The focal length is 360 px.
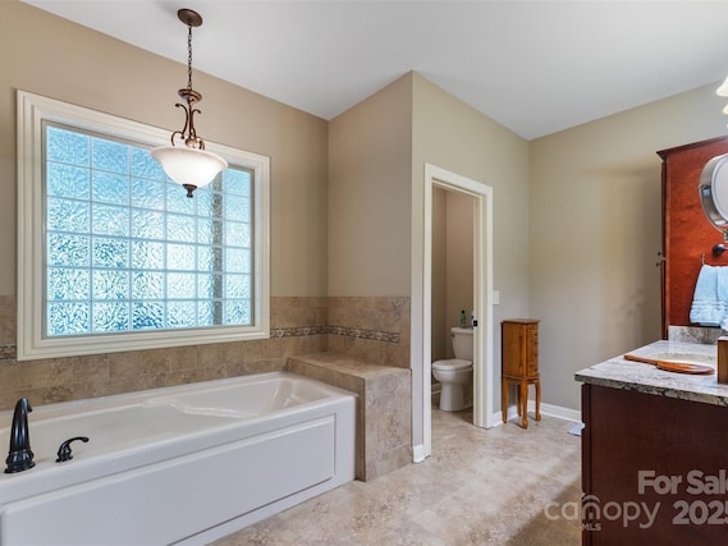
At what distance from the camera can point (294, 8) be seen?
1.95 metres

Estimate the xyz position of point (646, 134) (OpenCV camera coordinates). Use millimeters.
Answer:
(2291, -1121, 2928)

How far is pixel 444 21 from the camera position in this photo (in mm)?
2049

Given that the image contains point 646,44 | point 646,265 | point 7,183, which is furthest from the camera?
point 646,265

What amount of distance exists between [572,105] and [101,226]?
3.62 m

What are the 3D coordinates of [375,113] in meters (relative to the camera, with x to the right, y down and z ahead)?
(0.09, -1.25, 2.80)

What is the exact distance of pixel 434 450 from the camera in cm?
267

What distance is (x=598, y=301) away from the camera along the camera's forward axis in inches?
125

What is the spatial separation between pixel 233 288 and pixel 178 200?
2.45 feet

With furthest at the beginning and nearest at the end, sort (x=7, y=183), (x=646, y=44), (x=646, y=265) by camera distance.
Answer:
(x=646, y=265) > (x=646, y=44) > (x=7, y=183)

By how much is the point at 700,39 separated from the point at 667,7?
46 cm

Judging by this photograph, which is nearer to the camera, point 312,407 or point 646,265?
point 312,407

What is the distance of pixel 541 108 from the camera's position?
3.04m

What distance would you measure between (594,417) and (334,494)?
150 cm

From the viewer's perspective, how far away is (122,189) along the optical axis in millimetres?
2298

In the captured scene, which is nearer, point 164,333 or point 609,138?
point 164,333

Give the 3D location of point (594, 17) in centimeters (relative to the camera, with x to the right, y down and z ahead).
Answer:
(128, -143, 201)

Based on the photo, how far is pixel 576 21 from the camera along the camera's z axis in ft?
6.70

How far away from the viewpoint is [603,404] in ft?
4.37

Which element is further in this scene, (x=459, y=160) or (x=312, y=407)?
(x=459, y=160)

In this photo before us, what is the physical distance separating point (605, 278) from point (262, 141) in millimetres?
3117

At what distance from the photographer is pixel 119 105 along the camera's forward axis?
7.28ft

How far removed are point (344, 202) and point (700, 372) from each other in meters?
2.42
